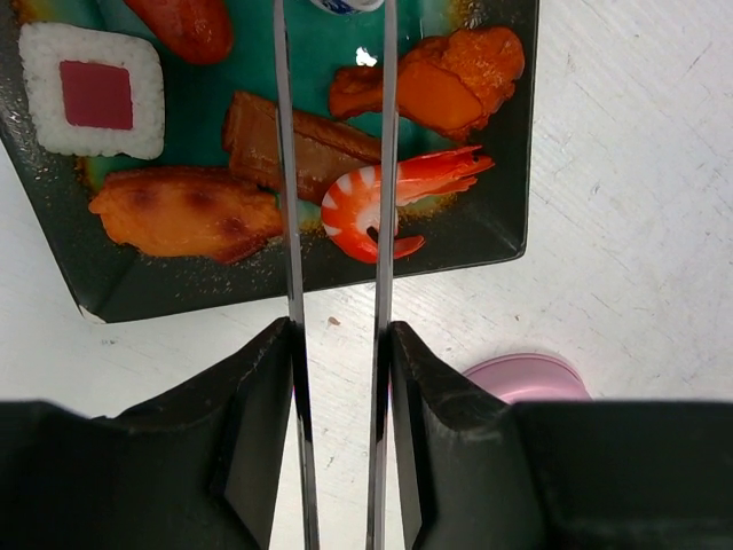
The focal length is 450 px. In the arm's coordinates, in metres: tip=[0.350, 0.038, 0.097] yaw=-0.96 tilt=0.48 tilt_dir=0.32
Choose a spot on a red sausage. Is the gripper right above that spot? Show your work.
Red sausage: pixel (195, 28)
Spot straight below the gripper: (327, 259)
Offset right in the image ~ -0.043 m
Offset up in the image ~ 0.092 m
Image right, in the arm's axes = (cos(yaw), sin(yaw)) = (cos(-0.96), sin(-0.96)) = (0.574, -0.819)
Image up, in the arm's axes = (-sin(yaw), cos(yaw)) = (0.819, 0.574)
Move = offset right * image right + offset up * image up = -0.043 * (0.574, -0.819) + 0.092 * (0.819, 0.574) = (0.051, 0.088) m
Goal = tip + move = (0.350, 0.038) + (0.051, 0.088) = (0.401, 0.126) m
Distance to move = sqrt(0.051**2 + 0.088**2) = 0.102 m
Lined up (within 0.02 m)? 0.102 >= 0.02, so no
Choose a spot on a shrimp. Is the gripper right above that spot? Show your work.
Shrimp: pixel (349, 206)
Spot straight below the gripper: (327, 259)
Offset right in the image ~ 0.009 m
Offset up in the image ~ 0.028 m
Image right, in the arm's axes = (cos(yaw), sin(yaw)) = (cos(-0.96), sin(-0.96)) = (0.574, -0.819)
Image up, in the arm's axes = (-sin(yaw), cos(yaw)) = (0.819, 0.574)
Move = offset right * image right + offset up * image up = 0.009 * (0.574, -0.819) + 0.028 * (0.819, 0.574) = (0.028, 0.009) m
Goal = tip + move = (0.350, 0.038) + (0.028, 0.009) = (0.378, 0.047) m
Distance to move = sqrt(0.028**2 + 0.009**2) = 0.029 m
Lined up (within 0.02 m)? 0.029 >= 0.02, so no
